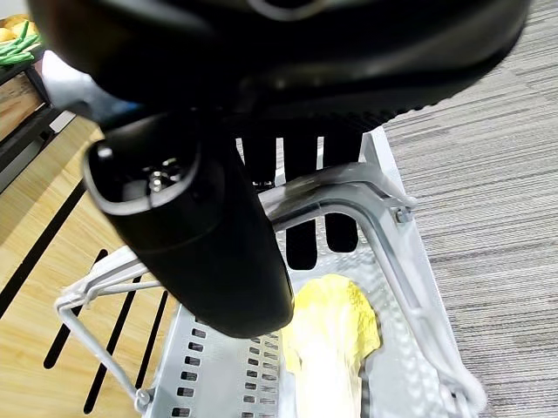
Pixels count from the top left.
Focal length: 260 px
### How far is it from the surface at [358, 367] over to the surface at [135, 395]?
236 millimeters.

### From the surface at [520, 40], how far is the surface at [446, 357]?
1557 millimeters.

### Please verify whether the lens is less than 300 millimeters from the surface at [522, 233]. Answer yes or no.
No.

